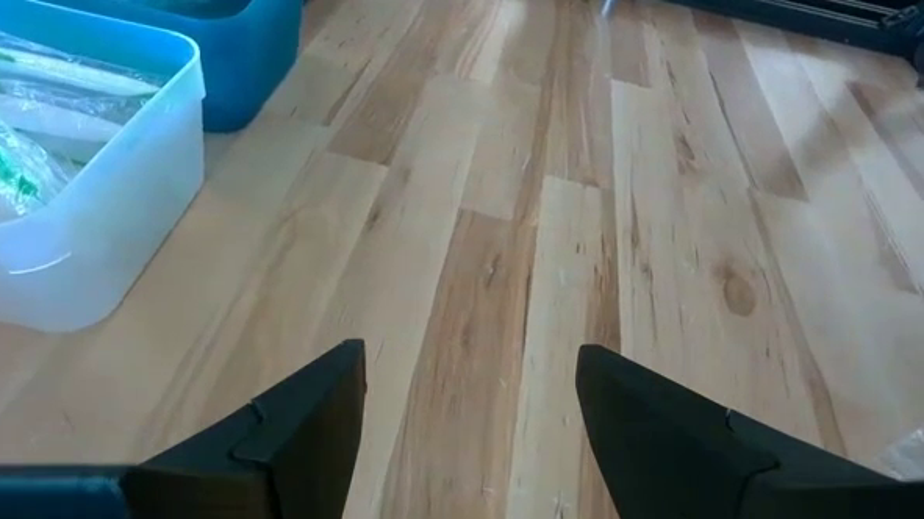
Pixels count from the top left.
Q1. Where does the blue bin seen at [247, 39] sit, left or right, with respect to the gripper?
A1. left

Q2. How much does the wrist need to advance for the fingertips to be even with the blue bin seen at [247, 39]? No need to be exact.
A2. 18 cm

Q3. For the blue bin seen at [247, 39], give the up-or-down offset from the gripper's boresight in the wrist image. No need to be exact.
A3. up: 9 cm

